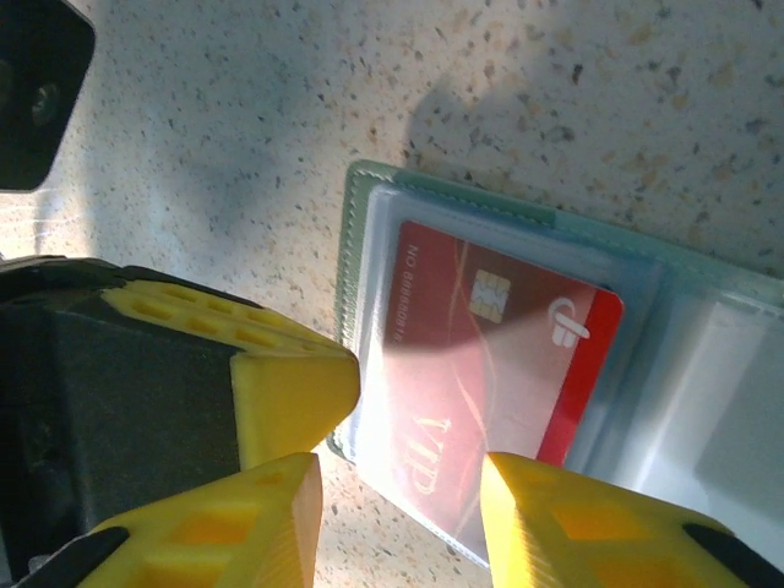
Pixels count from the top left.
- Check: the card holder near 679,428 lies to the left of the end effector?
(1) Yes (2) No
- 2
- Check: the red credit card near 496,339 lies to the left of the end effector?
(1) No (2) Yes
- 1
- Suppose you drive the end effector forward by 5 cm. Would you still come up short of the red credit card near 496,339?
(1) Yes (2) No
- 2
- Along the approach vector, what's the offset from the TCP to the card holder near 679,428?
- 0.6 cm
